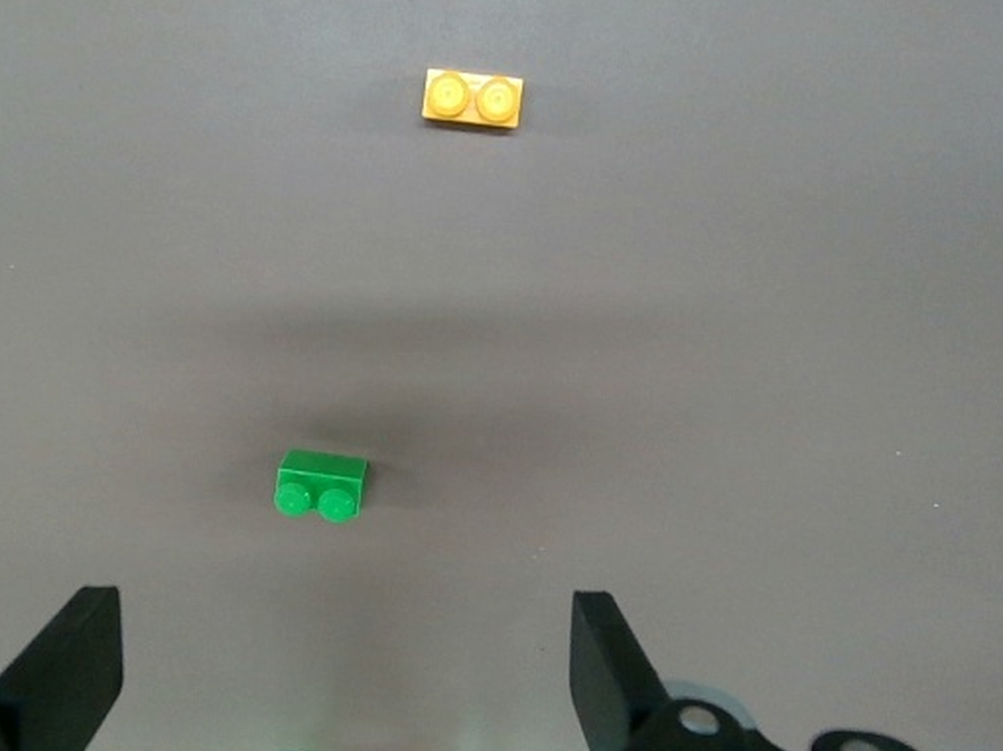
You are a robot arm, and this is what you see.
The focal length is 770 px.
Can u tell how long the green brick is
Options: 42 mm | 62 mm | 91 mm
62 mm

